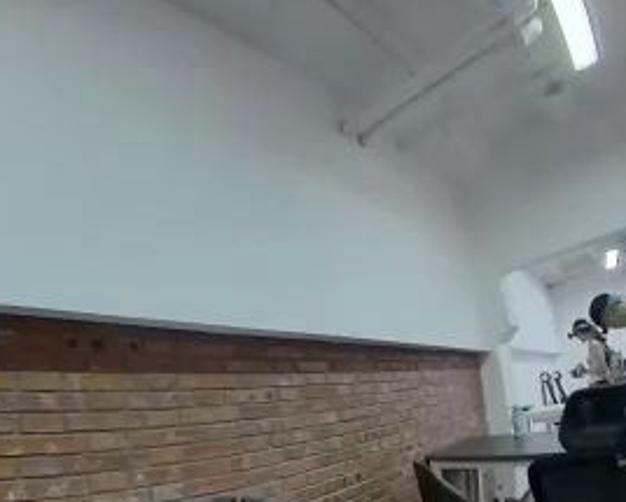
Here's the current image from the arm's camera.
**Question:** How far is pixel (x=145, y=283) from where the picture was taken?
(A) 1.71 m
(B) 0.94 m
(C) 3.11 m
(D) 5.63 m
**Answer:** (B) 0.94 m

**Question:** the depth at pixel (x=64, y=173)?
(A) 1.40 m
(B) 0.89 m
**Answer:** (B) 0.89 m

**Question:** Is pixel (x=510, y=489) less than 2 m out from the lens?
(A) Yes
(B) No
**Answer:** (B) No

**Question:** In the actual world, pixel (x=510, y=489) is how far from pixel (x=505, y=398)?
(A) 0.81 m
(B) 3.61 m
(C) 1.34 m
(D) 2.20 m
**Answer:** (A) 0.81 m

